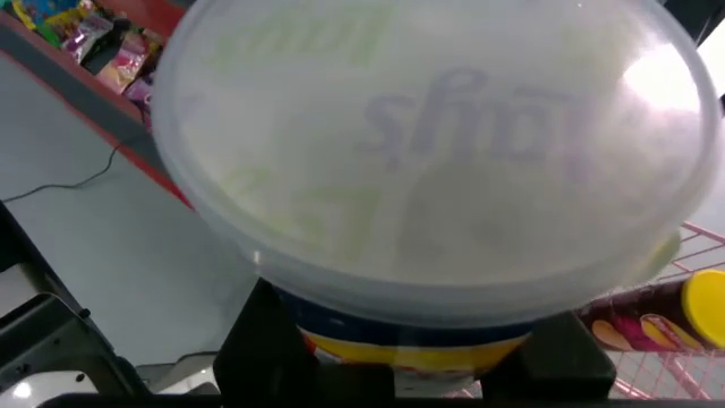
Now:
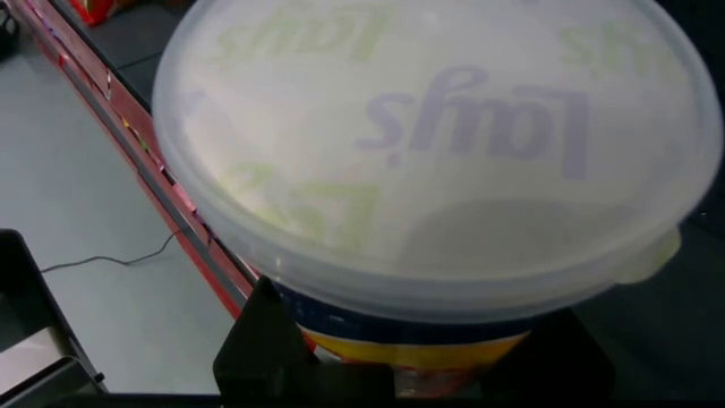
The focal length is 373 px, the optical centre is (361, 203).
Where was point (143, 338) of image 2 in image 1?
[109, 245]
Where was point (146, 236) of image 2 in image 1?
[89, 158]
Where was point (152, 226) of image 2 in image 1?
[92, 148]
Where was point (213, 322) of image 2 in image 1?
[173, 219]
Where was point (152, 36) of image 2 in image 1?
out of view
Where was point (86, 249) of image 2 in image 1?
[29, 181]
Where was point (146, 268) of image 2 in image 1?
[96, 186]
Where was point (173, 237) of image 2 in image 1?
[116, 151]
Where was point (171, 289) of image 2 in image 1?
[126, 199]
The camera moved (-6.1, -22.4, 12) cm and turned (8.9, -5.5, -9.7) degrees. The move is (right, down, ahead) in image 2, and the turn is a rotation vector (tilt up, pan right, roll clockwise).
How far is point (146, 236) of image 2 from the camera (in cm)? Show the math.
In image 1: (89, 158)
Lens distortion: small
Corrected for the turn = (89, 158) rotated by (-8.9, 5.5, 9.7) degrees = (149, 178)
Parallax in y = 178 - 236 = -58 px
Pixels from centre = 178 - 203 = -25 px
Depth = (focal length * move down - pixels from centre * move ahead) / parallax = (373 * (-22.4) - (-25) * 12) / (-58) = (-8355.2 - (-300)) / (-58) = -8055.2 / (-58) = 138.9 cm
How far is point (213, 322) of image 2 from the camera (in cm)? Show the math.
In image 1: (173, 219)
Lens distortion: small
Corrected for the turn = (173, 219) rotated by (-8.9, 5.5, 9.7) degrees = (209, 247)
Parallax in y = 247 - 322 = -75 px
Pixels from centre = 247 - 203 = 44 px
Depth = (focal length * move down - pixels from centre * move ahead) / parallax = (373 * (-22.4) - 44 * 12) / (-75) = (-8355.2 - 528) / (-75) = -8883.2 / (-75) = 118.4 cm
